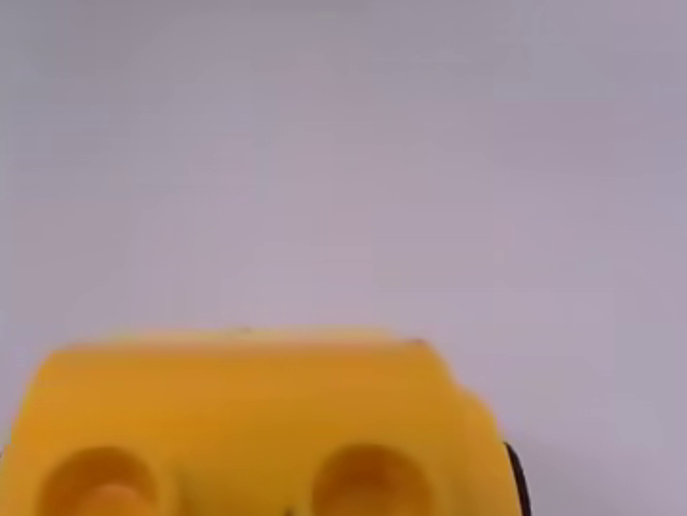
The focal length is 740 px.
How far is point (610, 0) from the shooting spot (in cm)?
19.1

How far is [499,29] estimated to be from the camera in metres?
0.183

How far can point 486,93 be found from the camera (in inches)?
6.56

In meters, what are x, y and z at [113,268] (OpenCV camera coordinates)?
(-0.042, 0.002, 0.131)

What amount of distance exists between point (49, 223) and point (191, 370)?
80 millimetres

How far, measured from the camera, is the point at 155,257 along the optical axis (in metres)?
0.133

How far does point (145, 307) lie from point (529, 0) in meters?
0.125

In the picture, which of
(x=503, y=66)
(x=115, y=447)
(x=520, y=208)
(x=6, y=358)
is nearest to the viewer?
(x=115, y=447)

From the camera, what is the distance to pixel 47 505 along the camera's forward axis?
5.9cm

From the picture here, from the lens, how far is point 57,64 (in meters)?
0.171

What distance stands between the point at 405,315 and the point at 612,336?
34mm

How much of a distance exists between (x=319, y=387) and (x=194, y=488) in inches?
0.61

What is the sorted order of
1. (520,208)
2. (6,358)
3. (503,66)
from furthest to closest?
(503,66), (520,208), (6,358)

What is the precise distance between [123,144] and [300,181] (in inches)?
1.54

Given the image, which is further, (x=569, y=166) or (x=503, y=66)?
(x=503, y=66)

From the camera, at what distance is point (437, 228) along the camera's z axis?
0.459 ft

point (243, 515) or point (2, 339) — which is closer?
point (243, 515)

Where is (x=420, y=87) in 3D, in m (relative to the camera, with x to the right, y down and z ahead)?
(0.016, -0.037, 0.167)

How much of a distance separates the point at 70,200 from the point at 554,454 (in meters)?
0.099

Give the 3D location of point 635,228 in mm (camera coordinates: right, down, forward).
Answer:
(53, -5, 142)

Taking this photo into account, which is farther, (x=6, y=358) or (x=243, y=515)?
(x=6, y=358)

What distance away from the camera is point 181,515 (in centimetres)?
5.9

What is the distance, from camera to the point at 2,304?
0.125 meters
